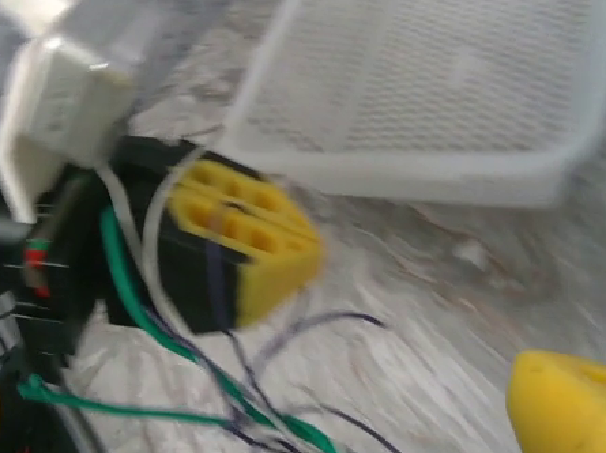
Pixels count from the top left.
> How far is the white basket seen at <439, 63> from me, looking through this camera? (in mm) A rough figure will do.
473 millimetres
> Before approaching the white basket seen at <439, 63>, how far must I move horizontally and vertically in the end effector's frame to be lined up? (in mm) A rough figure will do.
Right: 173 millimetres, down: 35 millimetres
